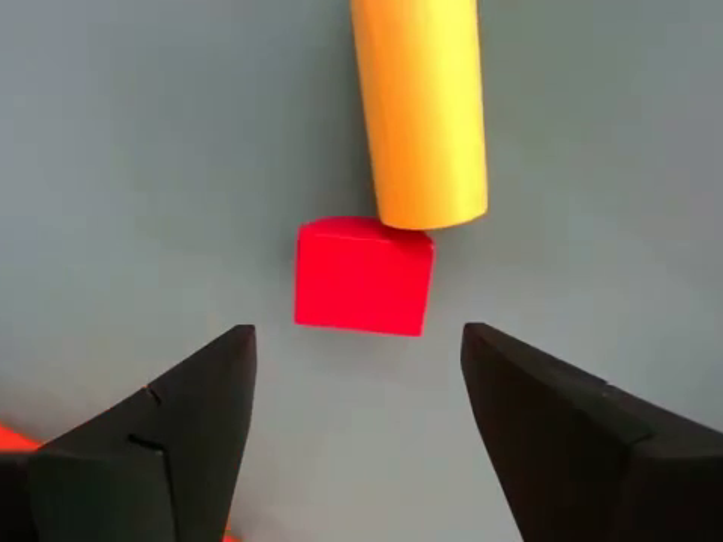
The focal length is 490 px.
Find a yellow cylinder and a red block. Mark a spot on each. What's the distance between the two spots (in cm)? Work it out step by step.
Yellow cylinder: pixel (415, 33), depth: about 11.1 cm
Red block: pixel (366, 261), depth: about 14.0 cm
Offset in the image plane: about 5.2 cm
Depth offset = 14.0 - 11.1 = 2.9 cm
Straight-line distance = sqrt(offset in the image plane^2 + depth offset^2) = sqrt(5.2^2 + 2.9^2) = 6.0 cm
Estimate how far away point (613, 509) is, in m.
0.062
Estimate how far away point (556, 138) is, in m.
0.141
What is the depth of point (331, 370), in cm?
17.7
